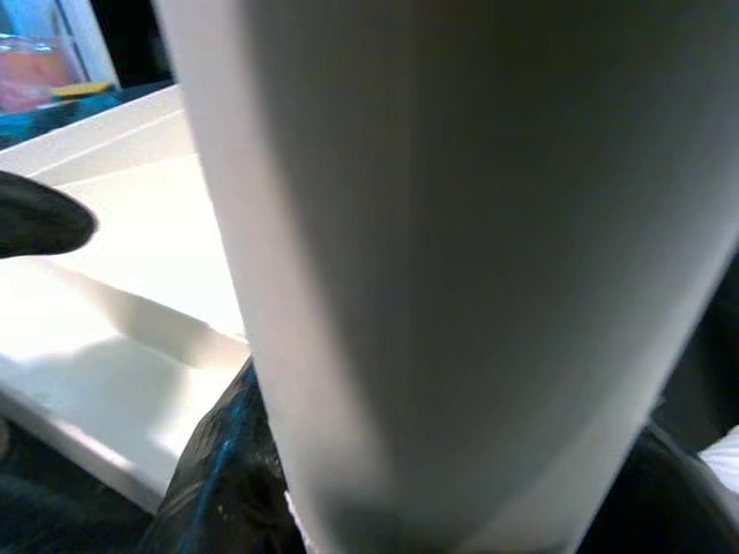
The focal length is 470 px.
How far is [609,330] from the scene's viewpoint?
0.170ft

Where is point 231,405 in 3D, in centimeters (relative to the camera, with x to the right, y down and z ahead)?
(-1.9, 1.9, 6.4)

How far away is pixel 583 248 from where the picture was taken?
4.5 cm

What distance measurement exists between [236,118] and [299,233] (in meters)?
0.013

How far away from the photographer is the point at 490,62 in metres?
0.036

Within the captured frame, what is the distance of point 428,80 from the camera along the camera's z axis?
1.48 inches

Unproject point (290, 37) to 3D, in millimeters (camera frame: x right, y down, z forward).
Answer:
(-7, -19, 38)

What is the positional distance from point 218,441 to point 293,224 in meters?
0.033

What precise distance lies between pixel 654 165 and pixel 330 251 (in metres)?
0.031

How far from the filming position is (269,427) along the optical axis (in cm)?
6.5

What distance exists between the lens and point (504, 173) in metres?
0.041

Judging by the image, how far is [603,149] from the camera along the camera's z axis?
1.58 inches

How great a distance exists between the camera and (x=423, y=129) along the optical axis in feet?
0.129

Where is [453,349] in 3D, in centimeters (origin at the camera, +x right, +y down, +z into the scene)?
(0.9, 0.8, 4.9)

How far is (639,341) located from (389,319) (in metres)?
0.031

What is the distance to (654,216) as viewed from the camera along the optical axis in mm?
45
